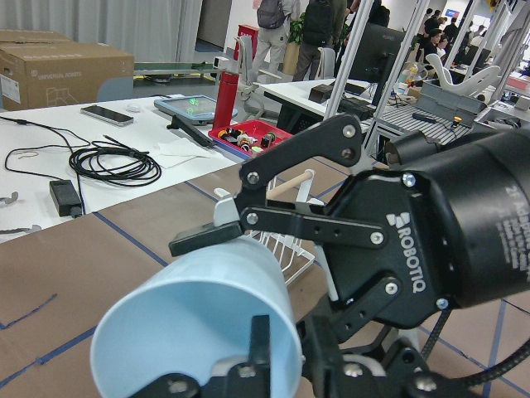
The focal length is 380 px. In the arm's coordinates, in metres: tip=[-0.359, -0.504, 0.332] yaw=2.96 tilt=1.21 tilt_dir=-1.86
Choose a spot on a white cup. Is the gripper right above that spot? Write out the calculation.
White cup: at (185, 322)
Going straight down, the gripper lands at: (292, 351)
Gap right in the picture ≈ -0.048 m
Gap up in the picture ≈ 0.032 m
Picture right, in the arm's axes = (cos(yaw), sin(yaw)) = (cos(2.96), sin(2.96)) = (-0.984, 0.181)
Picture up, in the arm's axes = (-sin(yaw), cos(yaw)) = (-0.181, -0.984)
Move = gap right * picture right + gap up * picture up = -0.048 * (-0.984, 0.181) + 0.032 * (-0.181, -0.984) = (0.041, -0.040) m
New position = tip + move = (-0.359, -0.504) + (0.041, -0.040) = (-0.318, -0.544) m
Distance to move = sqrt(0.041^2 + (-0.040)^2) = 0.057 m
Lined up (within 0.02 m)? 0.057 >= 0.02, so no
